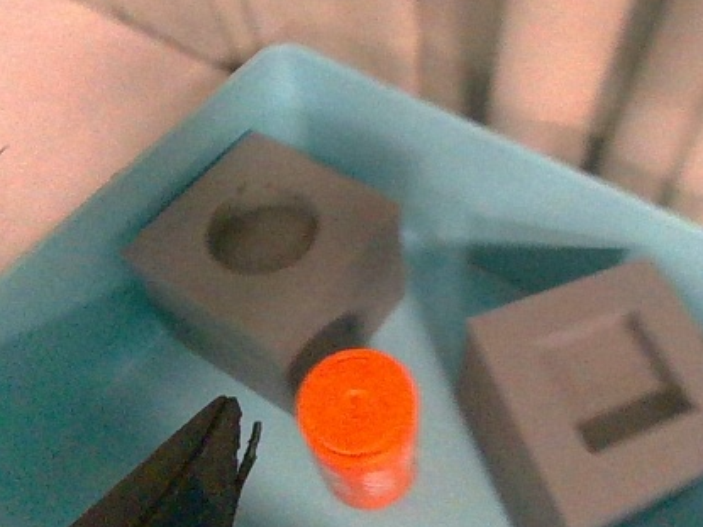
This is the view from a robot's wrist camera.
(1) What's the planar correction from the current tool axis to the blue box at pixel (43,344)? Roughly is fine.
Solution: left by 7 inches / down by 4 inches
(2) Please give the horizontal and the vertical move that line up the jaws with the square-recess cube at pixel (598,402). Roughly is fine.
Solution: right by 2 inches / down by 5 inches
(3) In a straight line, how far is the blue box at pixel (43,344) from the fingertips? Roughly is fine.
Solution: 10 inches
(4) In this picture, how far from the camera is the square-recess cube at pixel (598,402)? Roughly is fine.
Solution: 11 inches
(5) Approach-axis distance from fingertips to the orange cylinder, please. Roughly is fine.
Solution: 5 inches
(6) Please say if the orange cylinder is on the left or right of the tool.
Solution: left
